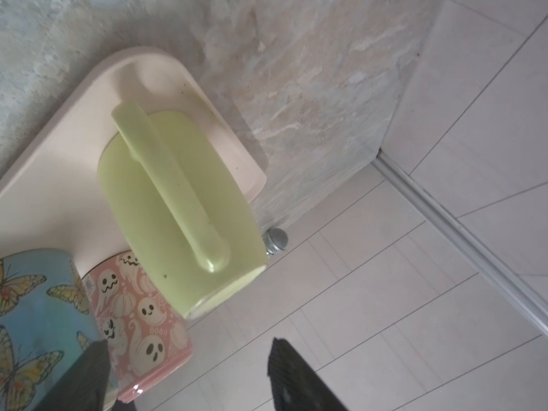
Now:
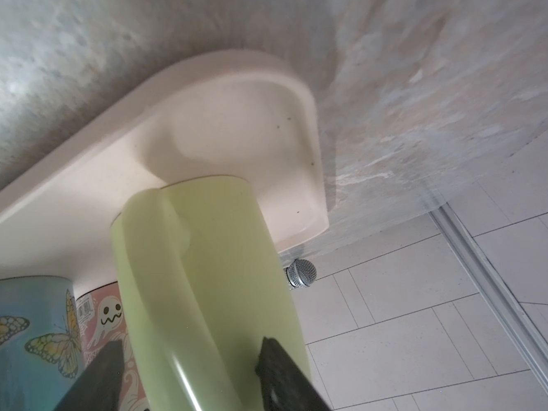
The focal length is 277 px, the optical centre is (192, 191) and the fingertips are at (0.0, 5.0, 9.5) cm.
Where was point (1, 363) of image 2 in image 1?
[31, 304]
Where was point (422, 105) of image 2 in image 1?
[281, 65]
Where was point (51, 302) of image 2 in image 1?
[59, 266]
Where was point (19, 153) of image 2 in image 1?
[28, 130]
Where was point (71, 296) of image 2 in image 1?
[74, 265]
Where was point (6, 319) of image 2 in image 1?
[29, 277]
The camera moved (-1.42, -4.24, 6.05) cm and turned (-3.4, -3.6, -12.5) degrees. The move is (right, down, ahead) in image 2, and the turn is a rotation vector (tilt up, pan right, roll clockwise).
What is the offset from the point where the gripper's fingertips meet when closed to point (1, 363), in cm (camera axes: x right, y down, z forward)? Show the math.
Match in image 1: (31, 304)
Lens distortion: small
Corrected for the turn = (31, 304) rotated by (3.4, 3.6, 12.5) degrees = (38, 248)
Disparity in y = 248 - 363 = -115 px
Pixels from centre = 248 - 191 = 57 px
Depth = (focal length * move down - pixels from centre * move ahead) / disparity = (277 * (-4.24) - 57 * 6.05) / (-115) = (-1174.48 - 344.85) / (-115) = -1519.33 / (-115) = 13.2 cm
Right of the camera: about -9.1 cm
Down from the camera: about 7.6 cm
Offset = (right, down, depth) - fingertips = (-9.1, 7.6, 13.2) - (0.0, 5.0, 9.5) = (-9.1, 2.6, 3.7) cm
Would closing now pinch that exact spot? no
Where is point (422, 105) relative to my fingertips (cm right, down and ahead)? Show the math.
Match in image 1: (281, 65)
Lens distortion: small
Corrected for the turn = (281, 65) rotated by (3.4, 3.6, 12.5) degrees = (332, 67)
Disparity in x = 332 - 422 = -90 px
Pixels from centre = 332 - 192 = 140 px
Depth = (focal length * move right - pixels from centre * move ahead) / disparity = (277 * (-1.42) - 140 * 6.05) / (-90) = (-393.34 - 847) / (-90) = -1240.34 / (-90) = 13.8 cm
Right of the camera: about 11.5 cm
Down from the camera: about -4.0 cm
Offset = (right, down, depth) - fingertips = (11.5, -4.0, 13.8) - (0.0, 5.0, 9.5) = (11.5, -9.0, 4.3) cm
Would closing now pinch that exact spot? no
